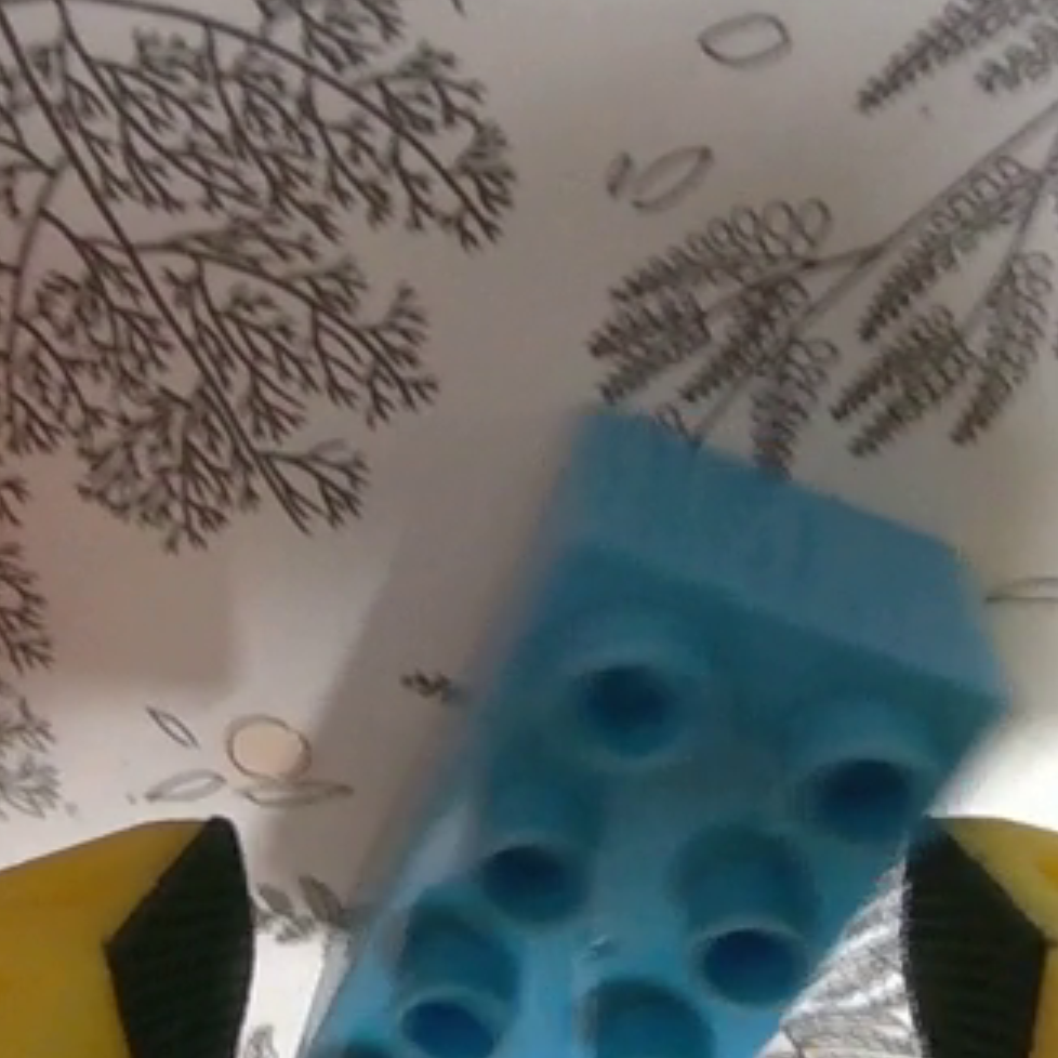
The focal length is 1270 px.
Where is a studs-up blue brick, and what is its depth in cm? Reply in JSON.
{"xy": [735, 683], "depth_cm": 8.2}
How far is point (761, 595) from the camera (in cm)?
8.1
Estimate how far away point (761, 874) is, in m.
0.085
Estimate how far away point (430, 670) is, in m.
0.106
